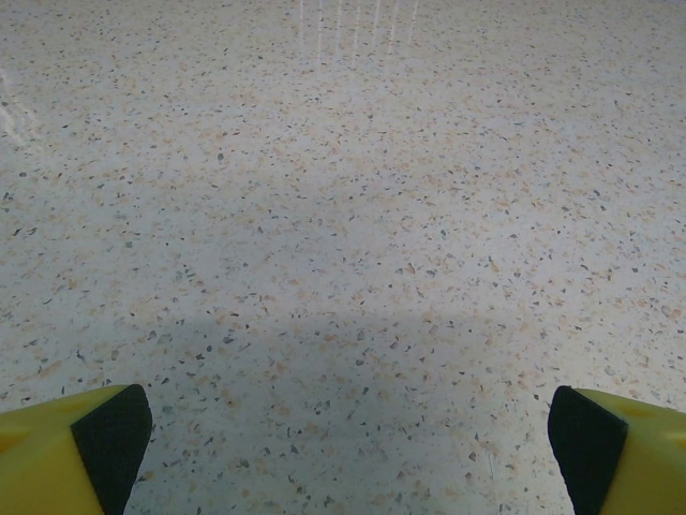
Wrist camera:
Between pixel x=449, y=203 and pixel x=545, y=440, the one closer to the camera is pixel x=545, y=440.
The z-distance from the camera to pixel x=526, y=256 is 0.20 metres.
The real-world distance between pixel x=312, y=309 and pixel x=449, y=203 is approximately 0.10 metres.
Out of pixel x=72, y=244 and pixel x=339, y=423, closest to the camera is pixel x=339, y=423.
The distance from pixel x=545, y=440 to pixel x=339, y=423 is 0.08 metres.
